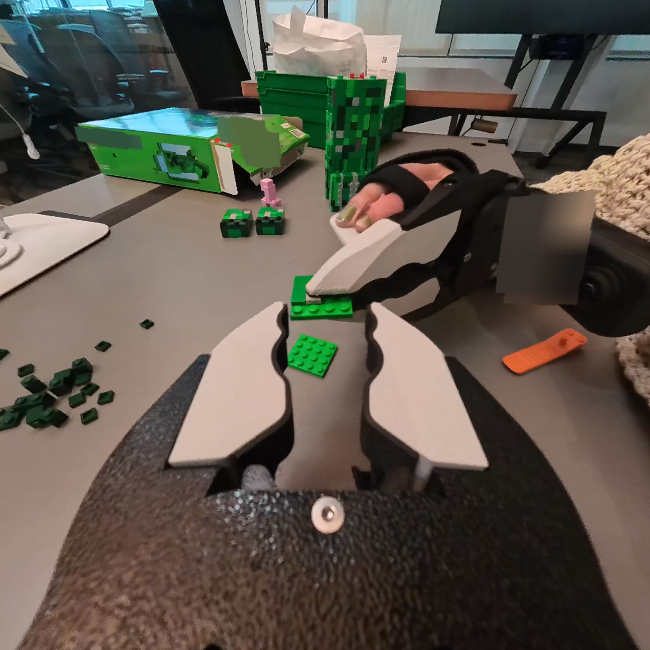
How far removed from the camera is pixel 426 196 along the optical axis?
141mm

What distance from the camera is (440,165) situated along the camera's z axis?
0.180m

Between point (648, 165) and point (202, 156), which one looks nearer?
point (648, 165)

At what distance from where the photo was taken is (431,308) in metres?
0.200

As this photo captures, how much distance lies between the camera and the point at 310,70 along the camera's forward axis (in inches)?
21.76

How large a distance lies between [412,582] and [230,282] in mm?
276

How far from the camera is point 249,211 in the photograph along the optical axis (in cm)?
36.0

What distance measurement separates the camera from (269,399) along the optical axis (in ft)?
0.251

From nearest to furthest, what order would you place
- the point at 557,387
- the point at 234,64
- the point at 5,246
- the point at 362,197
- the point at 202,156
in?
the point at 362,197 → the point at 557,387 → the point at 5,246 → the point at 202,156 → the point at 234,64

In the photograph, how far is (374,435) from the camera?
7.1 cm

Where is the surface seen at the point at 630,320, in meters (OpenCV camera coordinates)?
(0.144, -0.002, 0.129)

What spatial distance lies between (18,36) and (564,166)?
202.01 inches

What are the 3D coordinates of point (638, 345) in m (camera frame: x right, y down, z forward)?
(0.220, 0.014, 0.192)

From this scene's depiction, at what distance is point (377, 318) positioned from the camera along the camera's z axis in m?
0.113

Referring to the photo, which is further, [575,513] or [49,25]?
[49,25]

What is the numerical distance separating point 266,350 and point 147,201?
463 mm

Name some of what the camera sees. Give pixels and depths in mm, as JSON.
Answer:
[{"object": "tall green pixel-pattern tower", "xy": [355, 133], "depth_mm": 348}, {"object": "open green box", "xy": [158, 147], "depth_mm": 426}, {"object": "grey table", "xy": [176, 281], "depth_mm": 281}]

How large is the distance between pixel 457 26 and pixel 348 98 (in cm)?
264.6
